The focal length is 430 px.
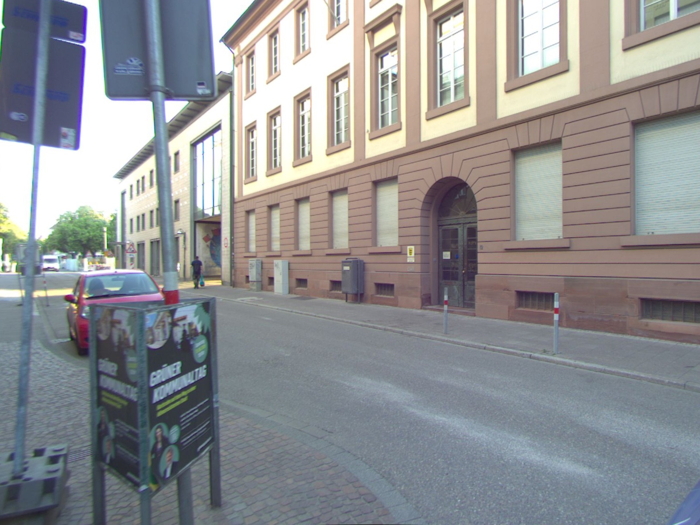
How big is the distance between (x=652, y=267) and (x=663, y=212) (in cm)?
103

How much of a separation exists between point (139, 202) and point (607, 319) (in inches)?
1802

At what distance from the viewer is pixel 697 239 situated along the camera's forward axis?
7355 mm

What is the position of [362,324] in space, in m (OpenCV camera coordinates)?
(0.32, 1.50, 10.94)

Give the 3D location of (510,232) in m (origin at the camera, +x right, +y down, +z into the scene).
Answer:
(3.94, -0.71, 10.43)

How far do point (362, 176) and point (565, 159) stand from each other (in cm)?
728

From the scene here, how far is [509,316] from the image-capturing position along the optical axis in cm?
1043

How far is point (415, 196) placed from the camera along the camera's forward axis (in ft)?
42.8

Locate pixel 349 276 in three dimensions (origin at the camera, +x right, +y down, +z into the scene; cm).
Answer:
(0, 47, 1489)

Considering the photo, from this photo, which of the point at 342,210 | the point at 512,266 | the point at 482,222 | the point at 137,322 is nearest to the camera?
the point at 137,322

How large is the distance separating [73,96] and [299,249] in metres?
16.0

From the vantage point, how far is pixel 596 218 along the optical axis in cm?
877

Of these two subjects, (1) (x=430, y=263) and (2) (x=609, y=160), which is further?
(1) (x=430, y=263)

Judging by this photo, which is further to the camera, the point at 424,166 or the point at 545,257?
the point at 424,166

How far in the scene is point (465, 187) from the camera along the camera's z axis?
563 inches

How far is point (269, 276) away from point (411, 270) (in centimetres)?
984

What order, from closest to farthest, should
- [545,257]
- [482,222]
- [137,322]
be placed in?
1. [137,322]
2. [545,257]
3. [482,222]

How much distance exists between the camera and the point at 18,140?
2.63 meters

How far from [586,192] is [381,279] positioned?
22.9 feet

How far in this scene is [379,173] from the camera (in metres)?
14.4

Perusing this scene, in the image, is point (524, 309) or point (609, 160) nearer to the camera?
point (609, 160)

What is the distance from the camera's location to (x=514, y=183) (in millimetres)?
10423

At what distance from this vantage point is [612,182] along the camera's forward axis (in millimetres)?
8507
